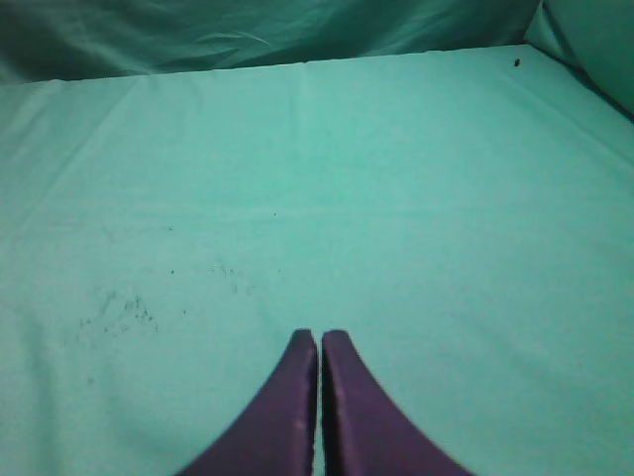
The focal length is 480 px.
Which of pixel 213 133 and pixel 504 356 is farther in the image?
pixel 213 133

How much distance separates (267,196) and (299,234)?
59 mm

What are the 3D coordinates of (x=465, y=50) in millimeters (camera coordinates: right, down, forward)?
(186, -217, 625)

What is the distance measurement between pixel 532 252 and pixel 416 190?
4.04 inches

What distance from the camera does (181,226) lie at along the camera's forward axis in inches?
15.14

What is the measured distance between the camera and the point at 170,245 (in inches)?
14.43

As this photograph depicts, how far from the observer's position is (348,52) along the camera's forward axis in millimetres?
672

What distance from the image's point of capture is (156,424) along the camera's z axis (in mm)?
252

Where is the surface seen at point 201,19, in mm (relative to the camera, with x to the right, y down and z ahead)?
(-159, -271, 661)

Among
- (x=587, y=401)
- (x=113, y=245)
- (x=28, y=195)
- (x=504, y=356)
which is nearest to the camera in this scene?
(x=587, y=401)

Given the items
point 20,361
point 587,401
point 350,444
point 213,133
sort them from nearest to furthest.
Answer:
point 350,444 < point 587,401 < point 20,361 < point 213,133

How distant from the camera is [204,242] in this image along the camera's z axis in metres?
0.366

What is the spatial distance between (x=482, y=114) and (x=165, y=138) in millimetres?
325

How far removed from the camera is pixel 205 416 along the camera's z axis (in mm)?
253

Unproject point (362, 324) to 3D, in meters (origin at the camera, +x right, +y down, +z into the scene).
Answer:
(0.026, 0.063, 0.292)

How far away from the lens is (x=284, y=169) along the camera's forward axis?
439 millimetres

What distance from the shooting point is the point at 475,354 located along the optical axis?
0.885 ft

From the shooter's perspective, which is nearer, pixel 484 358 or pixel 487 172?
pixel 484 358

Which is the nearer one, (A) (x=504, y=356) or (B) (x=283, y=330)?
(A) (x=504, y=356)

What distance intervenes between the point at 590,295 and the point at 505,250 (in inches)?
2.26

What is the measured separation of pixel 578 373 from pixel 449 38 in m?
0.506

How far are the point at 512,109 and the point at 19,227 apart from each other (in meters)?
0.464

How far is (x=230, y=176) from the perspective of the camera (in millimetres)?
438
